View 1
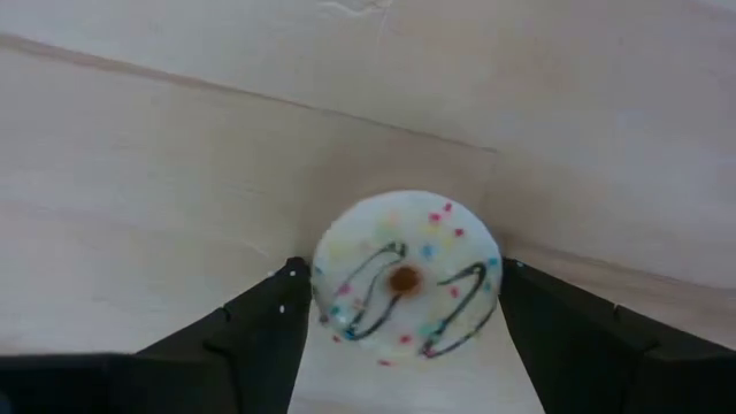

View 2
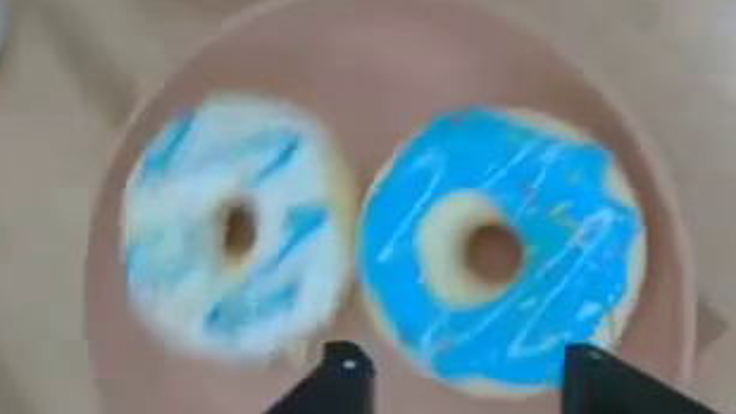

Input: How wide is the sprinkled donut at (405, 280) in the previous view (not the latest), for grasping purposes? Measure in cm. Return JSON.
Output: {"estimate_cm": 4.9}
